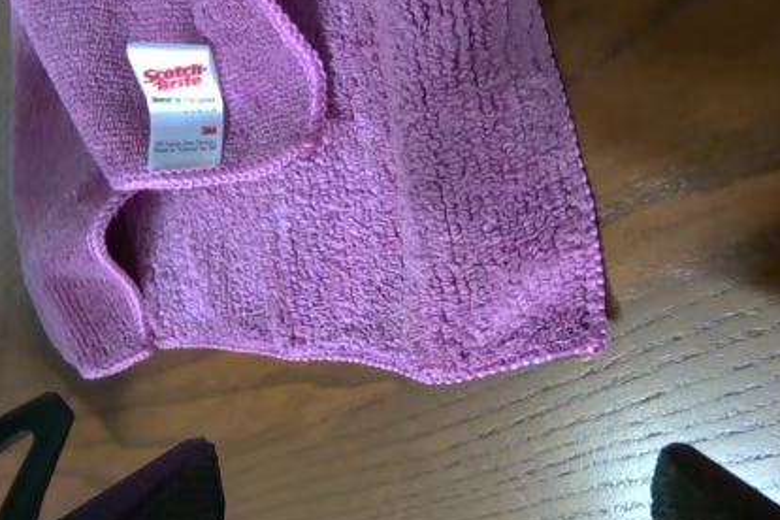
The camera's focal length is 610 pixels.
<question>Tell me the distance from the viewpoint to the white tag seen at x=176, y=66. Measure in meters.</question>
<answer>Roughly 0.159 m from the viewpoint.</answer>
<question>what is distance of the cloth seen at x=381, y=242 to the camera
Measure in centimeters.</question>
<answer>16.2 cm.</answer>
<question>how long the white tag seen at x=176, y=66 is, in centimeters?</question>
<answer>Around 3.2 cm, longest side.</answer>
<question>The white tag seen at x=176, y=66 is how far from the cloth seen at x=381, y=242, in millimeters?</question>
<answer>Roughly 70 mm.</answer>
